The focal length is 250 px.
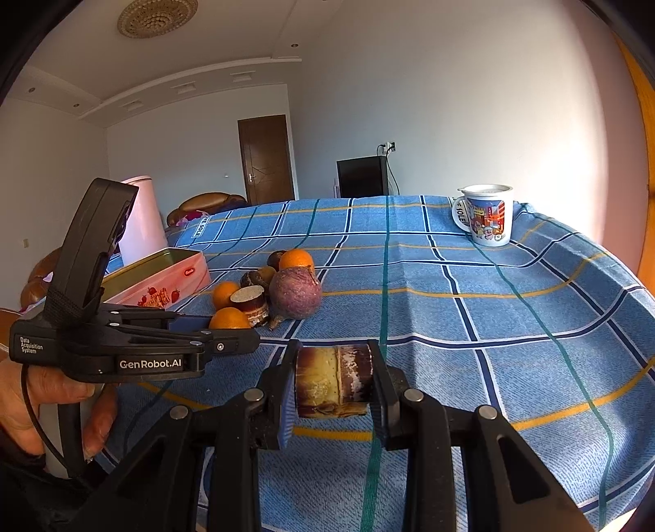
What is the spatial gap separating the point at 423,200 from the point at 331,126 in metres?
2.562

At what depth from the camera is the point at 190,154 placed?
3.469m

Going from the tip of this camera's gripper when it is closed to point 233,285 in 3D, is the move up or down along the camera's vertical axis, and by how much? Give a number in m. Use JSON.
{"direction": "up", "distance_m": 0.033}

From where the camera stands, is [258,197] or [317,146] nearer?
[317,146]

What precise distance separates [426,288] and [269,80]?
4.835 m

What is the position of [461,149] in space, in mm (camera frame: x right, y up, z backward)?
(712, 720, -1094)

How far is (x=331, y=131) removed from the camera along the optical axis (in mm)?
2521

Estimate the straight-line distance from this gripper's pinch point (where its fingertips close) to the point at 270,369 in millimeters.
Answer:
43

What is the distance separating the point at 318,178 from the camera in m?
3.294

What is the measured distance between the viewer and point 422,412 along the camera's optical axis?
6.9 centimetres

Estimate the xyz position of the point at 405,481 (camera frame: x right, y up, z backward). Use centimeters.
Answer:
(3.4, -9.1, -8.4)

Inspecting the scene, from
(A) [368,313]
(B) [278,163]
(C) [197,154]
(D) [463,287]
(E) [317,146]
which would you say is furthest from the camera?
(B) [278,163]

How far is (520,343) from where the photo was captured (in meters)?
0.156

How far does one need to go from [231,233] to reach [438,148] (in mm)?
1313

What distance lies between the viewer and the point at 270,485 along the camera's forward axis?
8.9 cm

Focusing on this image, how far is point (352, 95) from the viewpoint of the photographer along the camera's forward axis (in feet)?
6.218

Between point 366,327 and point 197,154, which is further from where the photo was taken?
point 197,154

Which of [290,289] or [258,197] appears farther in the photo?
[258,197]

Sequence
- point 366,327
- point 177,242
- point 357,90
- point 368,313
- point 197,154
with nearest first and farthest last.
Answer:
point 366,327 → point 368,313 → point 177,242 → point 357,90 → point 197,154

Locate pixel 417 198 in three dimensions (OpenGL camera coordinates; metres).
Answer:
(0.186, 0.178, -0.496)

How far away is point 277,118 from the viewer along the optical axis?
387.1cm

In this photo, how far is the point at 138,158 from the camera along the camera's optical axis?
10.059 feet

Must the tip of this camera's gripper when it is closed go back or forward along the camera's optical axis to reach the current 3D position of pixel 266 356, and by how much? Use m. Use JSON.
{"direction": "forward", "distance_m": 0.057}

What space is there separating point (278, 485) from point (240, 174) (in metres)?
4.673

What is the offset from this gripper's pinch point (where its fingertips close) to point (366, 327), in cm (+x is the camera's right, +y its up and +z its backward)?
(2.8, -0.1, -7.3)

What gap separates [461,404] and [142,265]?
1.573 ft

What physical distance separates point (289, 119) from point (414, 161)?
357.7cm
